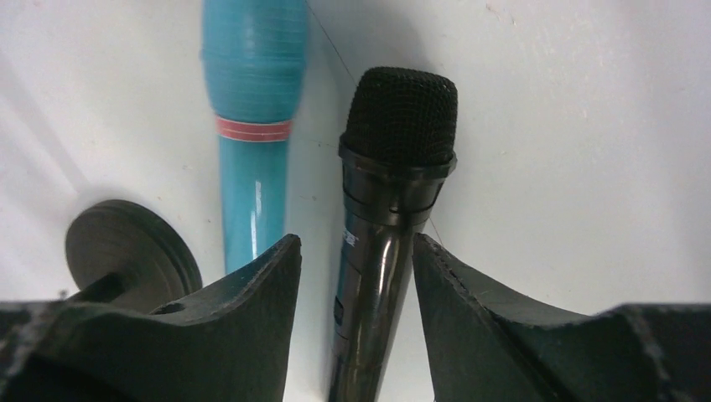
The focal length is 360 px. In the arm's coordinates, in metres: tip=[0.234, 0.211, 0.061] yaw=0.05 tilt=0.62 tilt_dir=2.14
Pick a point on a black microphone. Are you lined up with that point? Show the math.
Black microphone: pixel (396, 146)
Going straight down, the gripper lands at: (361, 238)
Error right in the image ≈ 0.014 m
Error up in the image ≈ 0.040 m
Image right, in the arm's axes = (cos(yaw), sin(yaw)) = (cos(0.05), sin(0.05)) = (0.999, 0.050)
Image up, in the arm's axes = (-sin(yaw), cos(yaw)) = (-0.050, 0.999)
Move = error right * image right + error up * image up = 0.014 * (0.999, 0.050) + 0.040 * (-0.050, 0.999) = (0.012, 0.041) m
New position = tip + move = (0.234, 0.211) + (0.012, 0.041) = (0.246, 0.252) m
Distance to move = sqrt(0.012^2 + 0.041^2) = 0.043 m
Lined up (within 0.02 m)? 0.043 >= 0.02, so no
